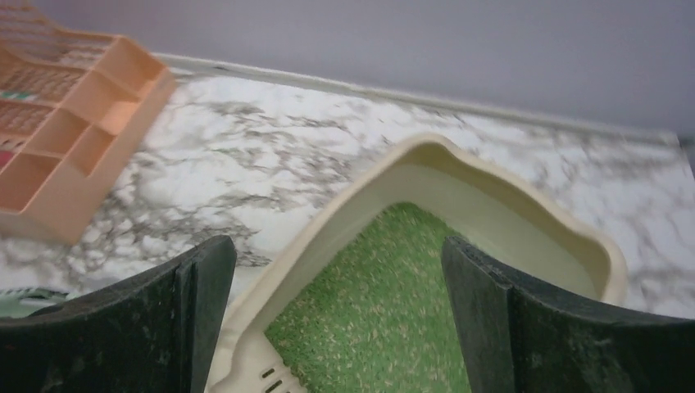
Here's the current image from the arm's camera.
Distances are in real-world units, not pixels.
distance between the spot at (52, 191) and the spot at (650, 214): 31 inches.
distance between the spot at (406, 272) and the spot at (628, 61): 17 inches.
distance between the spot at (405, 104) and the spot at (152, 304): 22 inches.
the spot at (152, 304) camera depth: 3 inches.
